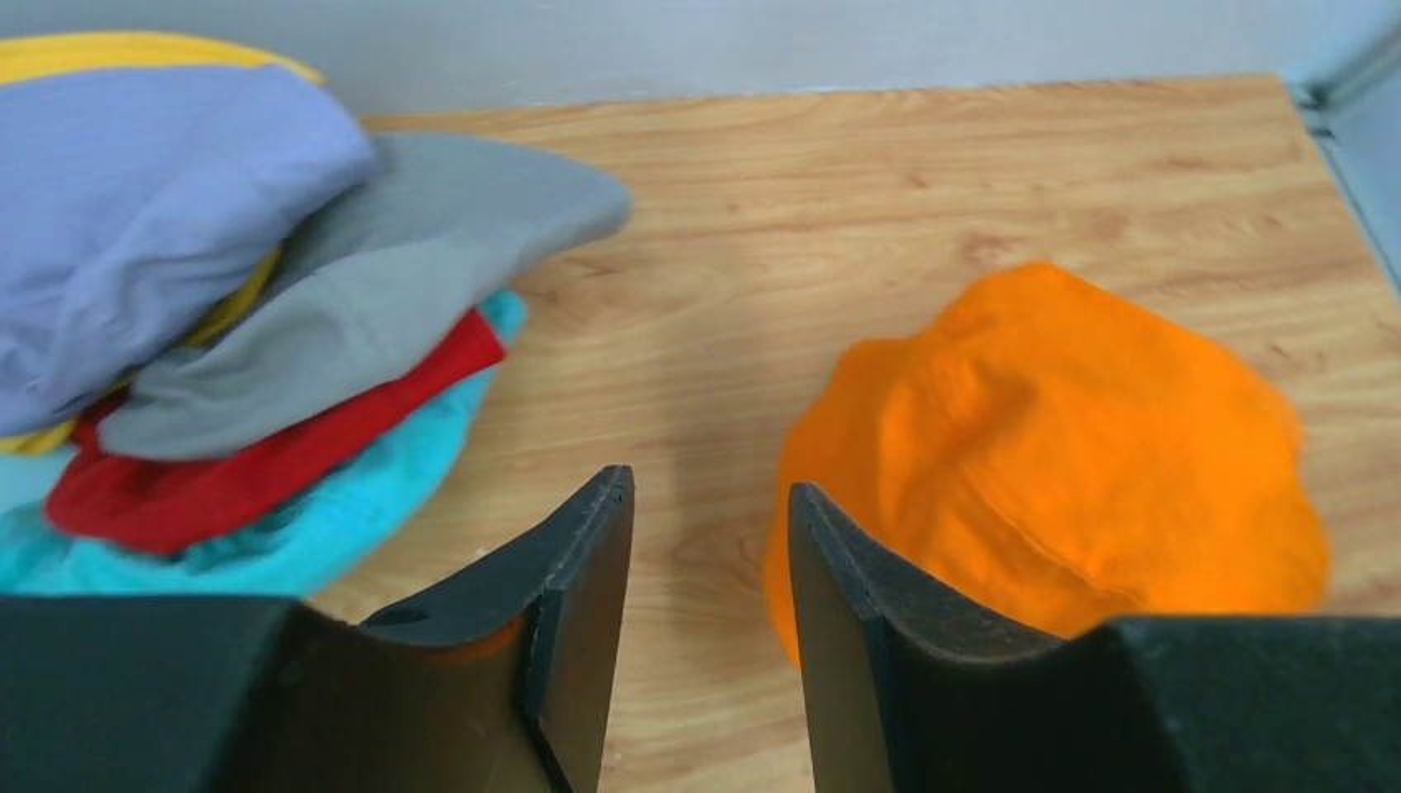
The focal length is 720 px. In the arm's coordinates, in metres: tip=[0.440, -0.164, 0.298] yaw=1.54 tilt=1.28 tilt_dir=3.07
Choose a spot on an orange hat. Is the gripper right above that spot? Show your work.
Orange hat: pixel (1053, 445)
Spot straight below the gripper: (639, 624)
Error right in the picture ≈ 0.117 m
Error up in the picture ≈ 0.037 m
Picture right, in the arm's axes = (cos(yaw), sin(yaw)) = (cos(1.54), sin(1.54)) = (0.031, 1.000)
Picture up, in the arm's axes = (-sin(yaw), cos(yaw)) = (-1.000, 0.031)
Move = error right * picture right + error up * picture up = 0.117 * (0.031, 1.000) + 0.037 * (-1.000, 0.031) = (-0.033, 0.118) m
Goal = tip + move = (0.440, -0.164) + (-0.033, 0.118) = (0.407, -0.046) m
Length of the move = sqrt((-0.033)^2 + 0.118^2) = 0.123 m
Lined up (within 0.02 m)? 0.123 >= 0.02, so no
